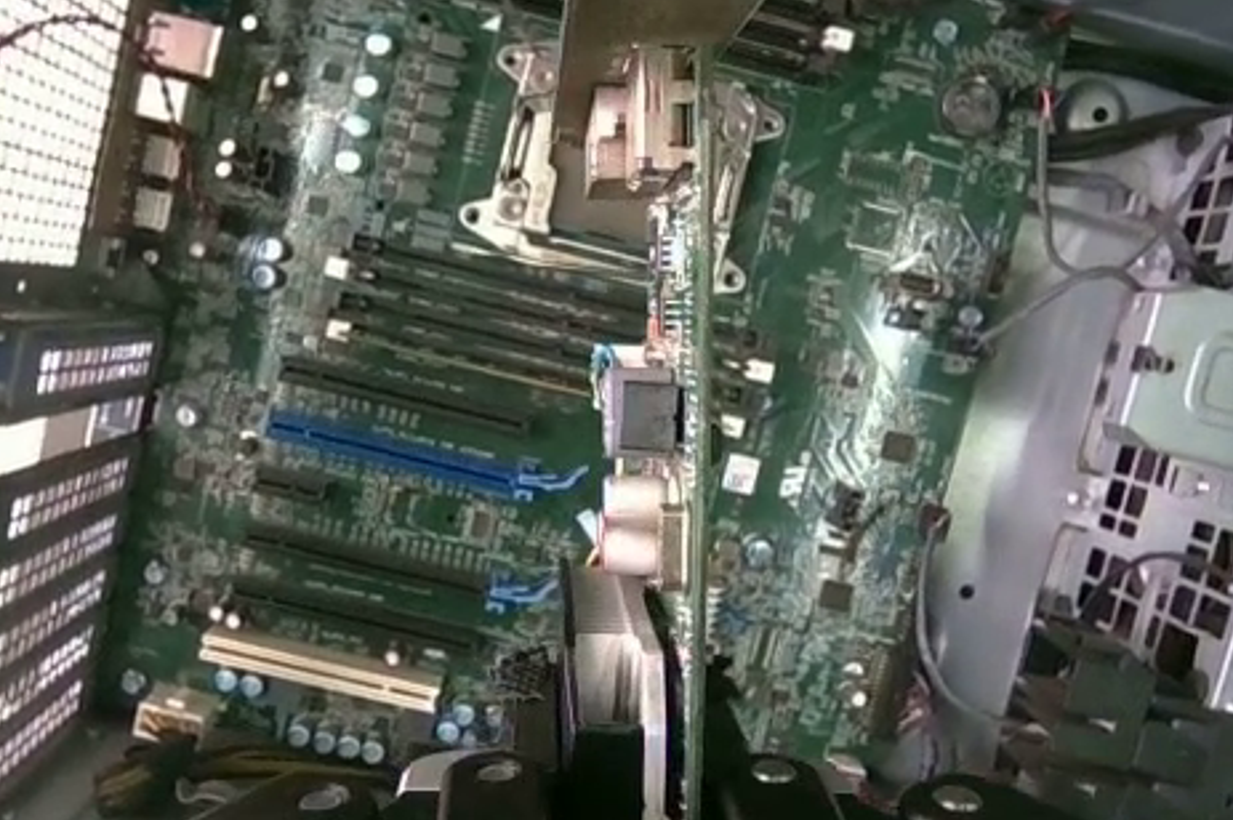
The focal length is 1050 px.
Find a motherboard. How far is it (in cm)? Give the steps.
Location: (419, 336)
Edges: (137, 254), (957, 441)
Apparent span = √((957 − 137)² + (441 − 254)²) = 841 px
Actual span ≈ 29.9 cm
Depth = focal length × actual span / apparent span = 1050 × 29.9 / 841 = 37.3 cm
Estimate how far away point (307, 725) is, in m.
0.382
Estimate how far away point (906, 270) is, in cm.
37.6
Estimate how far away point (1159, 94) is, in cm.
39.0
